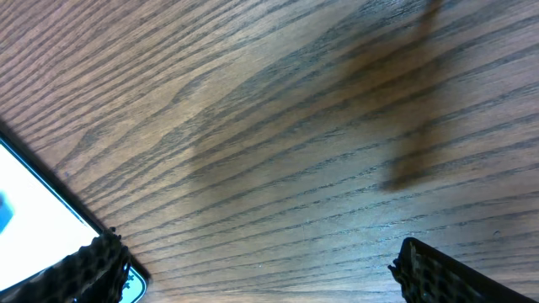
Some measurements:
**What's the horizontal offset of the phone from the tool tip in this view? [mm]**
left: 146

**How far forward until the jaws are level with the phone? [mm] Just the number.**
71

